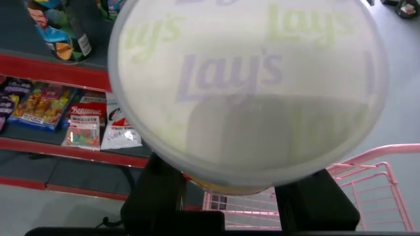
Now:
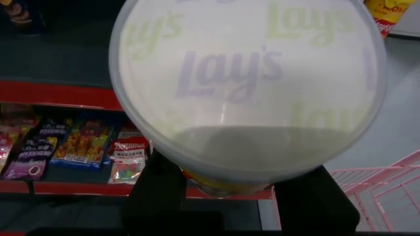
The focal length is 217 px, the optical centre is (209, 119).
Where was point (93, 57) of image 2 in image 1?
[9, 16]
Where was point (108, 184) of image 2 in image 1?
[62, 146]
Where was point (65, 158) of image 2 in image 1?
[22, 117]
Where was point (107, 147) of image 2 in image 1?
[66, 110]
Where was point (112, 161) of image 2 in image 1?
[68, 125]
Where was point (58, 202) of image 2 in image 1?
[37, 155]
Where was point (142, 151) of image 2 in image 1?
[96, 117]
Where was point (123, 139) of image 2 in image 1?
[82, 104]
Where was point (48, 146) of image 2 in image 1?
[10, 104]
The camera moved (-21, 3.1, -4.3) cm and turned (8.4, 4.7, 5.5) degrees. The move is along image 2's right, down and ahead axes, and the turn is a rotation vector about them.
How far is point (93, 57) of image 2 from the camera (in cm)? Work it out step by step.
In image 1: (9, 16)
Lens distortion: small
Without the rotation = (9, 16) rotated by (-8.4, -4.7, -5.5) degrees = (-23, 66)
Shift in x = -23 - 93 = -116 px
Pixels from centre = -23 - 209 = -232 px
Depth = (focal length * move right - pixels from centre * move ahead) / shift = (217 * (-21) - (-232) * (-4.3)) / (-116) = (-4557 - 997.6) / (-116) = -5554.6 / (-116) = 47.9 cm
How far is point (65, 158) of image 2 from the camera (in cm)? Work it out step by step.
In image 1: (22, 117)
Lens distortion: small
Without the rotation = (22, 117) rotated by (-8.4, -4.7, -5.5) degrees = (-13, 171)
Shift in x = -13 - 65 = -78 px
Pixels from centre = -13 - 209 = -222 px
Depth = (focal length * move right - pixels from centre * move ahead) / shift = (217 * (-21) - (-222) * (-4.3)) / (-78) = (-4557 - 954.6) / (-78) = -5511.6 / (-78) = 70.7 cm
